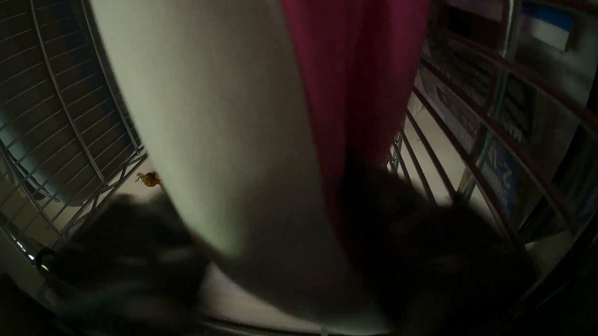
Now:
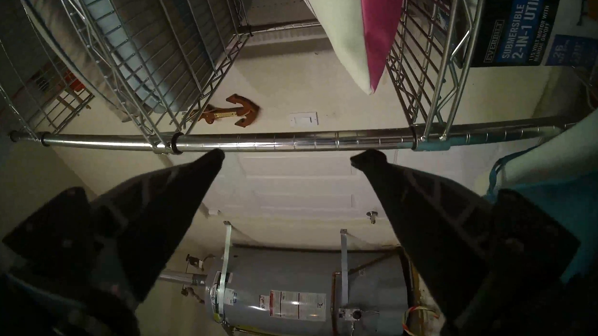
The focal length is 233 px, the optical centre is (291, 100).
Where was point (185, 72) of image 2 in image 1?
[76, 155]
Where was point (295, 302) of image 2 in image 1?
out of view
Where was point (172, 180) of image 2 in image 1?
on the gripper
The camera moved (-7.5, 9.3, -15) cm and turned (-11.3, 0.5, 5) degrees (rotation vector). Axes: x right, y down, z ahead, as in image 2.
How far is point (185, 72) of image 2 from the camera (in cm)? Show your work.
Match in image 1: (76, 155)
Lens distortion: too large to triangulate
Estimated depth ~ 40.5 cm
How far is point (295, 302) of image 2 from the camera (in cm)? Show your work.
Match in image 1: out of view, so can't triangulate
Estimated depth ~ 137.9 cm
